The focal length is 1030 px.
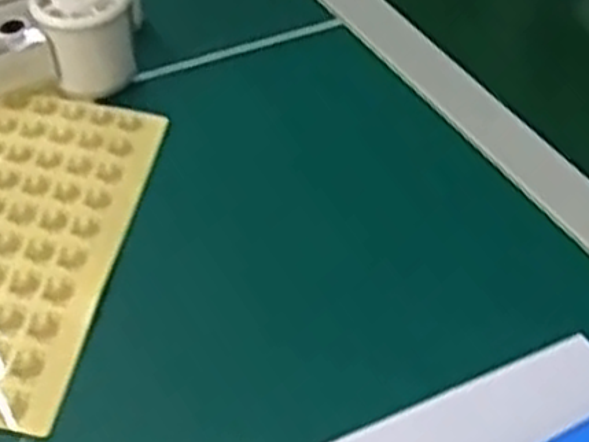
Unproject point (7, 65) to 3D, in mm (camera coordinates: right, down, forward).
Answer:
(-165, -89, 581)

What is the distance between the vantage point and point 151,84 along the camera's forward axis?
2.076ft

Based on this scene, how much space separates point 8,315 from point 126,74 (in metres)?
0.19

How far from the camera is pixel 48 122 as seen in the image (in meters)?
0.59

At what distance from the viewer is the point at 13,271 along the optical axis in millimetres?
503

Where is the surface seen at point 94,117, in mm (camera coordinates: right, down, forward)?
(-118, -61, 597)

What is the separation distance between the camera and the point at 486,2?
3.294 ft

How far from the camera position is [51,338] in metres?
0.48

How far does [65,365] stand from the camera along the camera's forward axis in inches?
18.51

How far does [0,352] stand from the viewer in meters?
0.47

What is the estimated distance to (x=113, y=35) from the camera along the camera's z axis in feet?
1.92

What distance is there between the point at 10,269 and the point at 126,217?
0.227ft

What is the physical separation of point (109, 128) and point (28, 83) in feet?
0.19

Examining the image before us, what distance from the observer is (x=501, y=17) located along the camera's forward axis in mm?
1008

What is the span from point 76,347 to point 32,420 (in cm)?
4.1

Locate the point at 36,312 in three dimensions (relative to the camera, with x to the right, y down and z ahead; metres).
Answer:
(-0.122, 0.043, 0.487)
